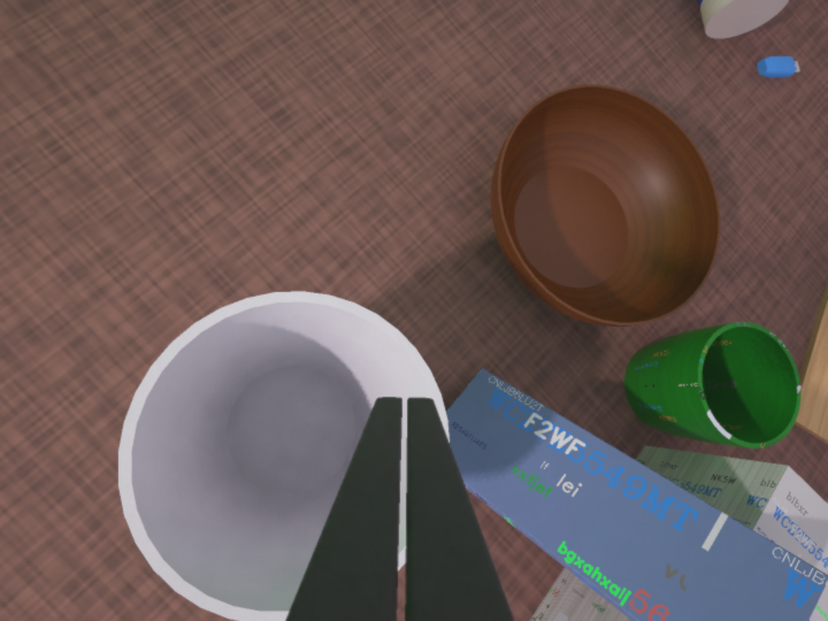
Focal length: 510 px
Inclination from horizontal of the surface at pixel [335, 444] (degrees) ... 0 deg
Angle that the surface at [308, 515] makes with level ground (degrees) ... 82 deg
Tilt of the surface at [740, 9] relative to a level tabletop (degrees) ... 90 deg
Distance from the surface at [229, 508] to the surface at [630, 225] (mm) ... 246 millimetres
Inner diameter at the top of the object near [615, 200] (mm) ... 118 millimetres
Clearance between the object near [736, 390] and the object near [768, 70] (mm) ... 195 millimetres
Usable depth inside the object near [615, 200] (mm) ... 38 millimetres
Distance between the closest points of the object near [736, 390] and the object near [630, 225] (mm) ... 13 millimetres
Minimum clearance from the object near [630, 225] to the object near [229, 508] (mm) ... 83 millimetres
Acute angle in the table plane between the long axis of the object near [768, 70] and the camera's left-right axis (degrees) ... 10 deg
